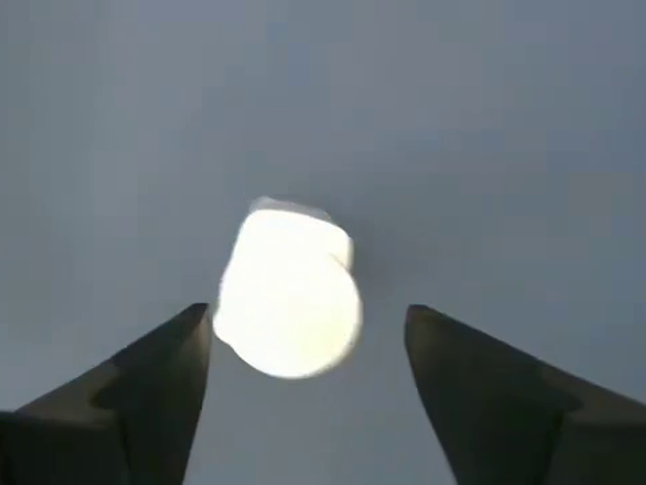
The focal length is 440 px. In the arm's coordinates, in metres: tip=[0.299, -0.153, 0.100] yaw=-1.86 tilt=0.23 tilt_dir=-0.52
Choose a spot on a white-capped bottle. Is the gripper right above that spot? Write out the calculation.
White-capped bottle: pixel (290, 290)
Spot straight below the gripper: (305, 311)
Offset right in the image ≈ -0.005 m
Offset up in the image ≈ 0.006 m
Image right, in the arm's axes = (cos(yaw), sin(yaw)) = (cos(-1.86), sin(-1.86)) = (-0.285, -0.958)
Image up, in the arm's axes = (-sin(yaw), cos(yaw)) = (0.958, -0.285)
Move = offset right * image right + offset up * image up = -0.005 * (-0.285, -0.958) + 0.006 * (0.958, -0.285) = (0.007, 0.003) m
Goal = tip + move = (0.299, -0.153) + (0.007, 0.003) = (0.306, -0.150) m
Length of the move = sqrt(0.007^2 + 0.003^2) = 0.008 m
Lined up (within 0.02 m)? 0.008 < 0.02, so yes
